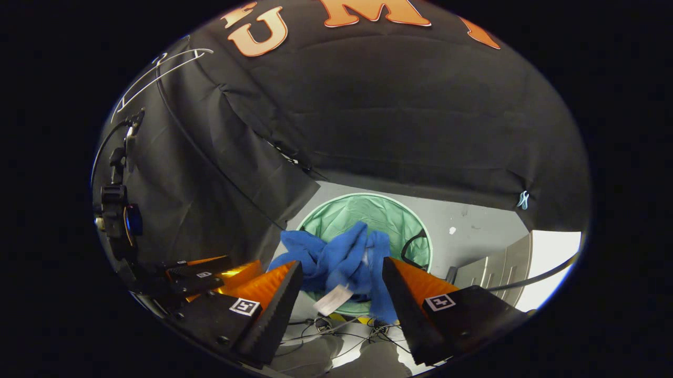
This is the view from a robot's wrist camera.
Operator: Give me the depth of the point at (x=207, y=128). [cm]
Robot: around 59.9 cm
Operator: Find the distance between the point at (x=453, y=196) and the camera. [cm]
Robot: around 78.7 cm
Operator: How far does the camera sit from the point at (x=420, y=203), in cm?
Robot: around 87.7 cm
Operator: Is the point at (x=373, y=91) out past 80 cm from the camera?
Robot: nope
